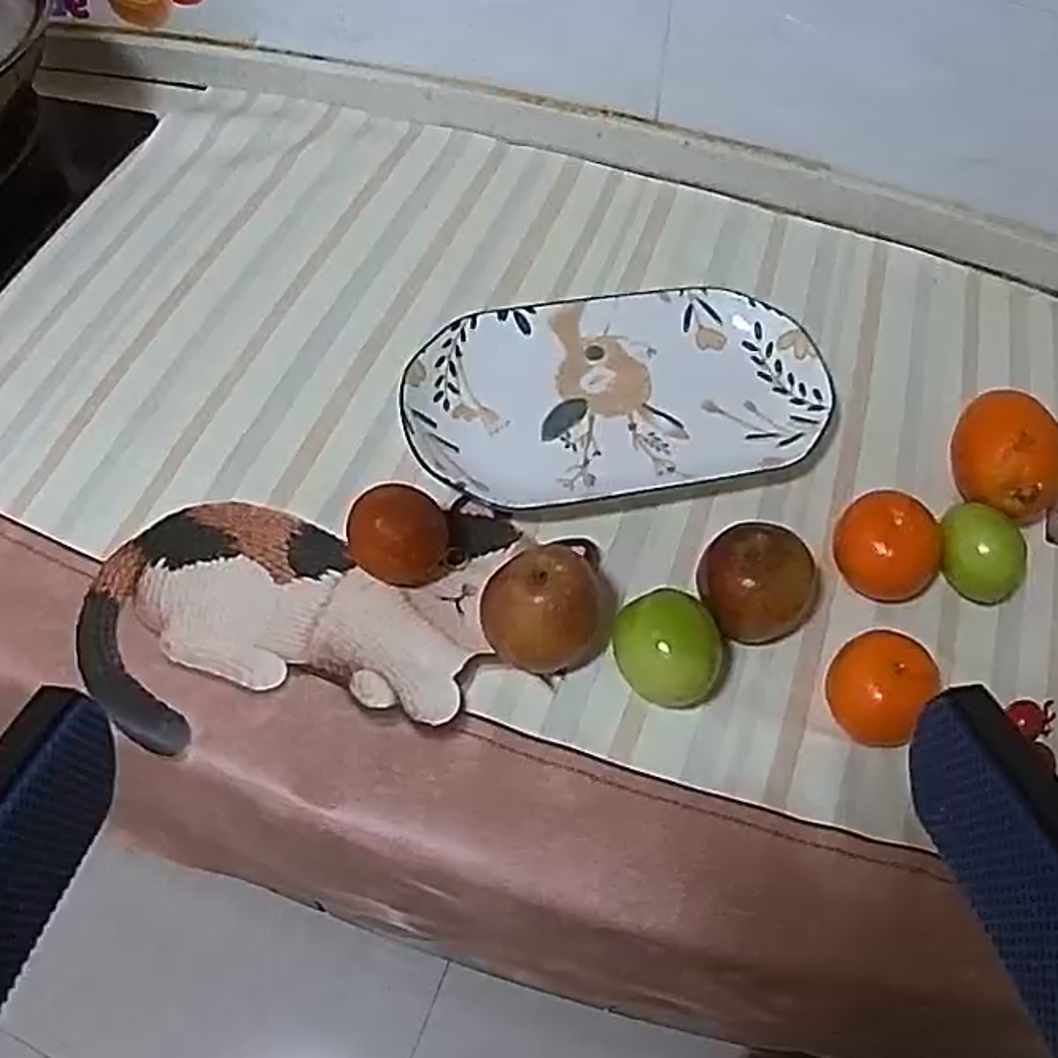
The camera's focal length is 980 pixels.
(1) The green apple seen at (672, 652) vs the oval plate seen at (575, 401): which is smaller in real life?
Solution: The green apple
(2) In the camera's frame, what displacement brings the oval plate seen at (575, 401) to where the green apple seen at (672, 652) is? Give left/right, up/down and forward/back.
Solution: 39 mm to the right, 127 mm down and 148 mm back
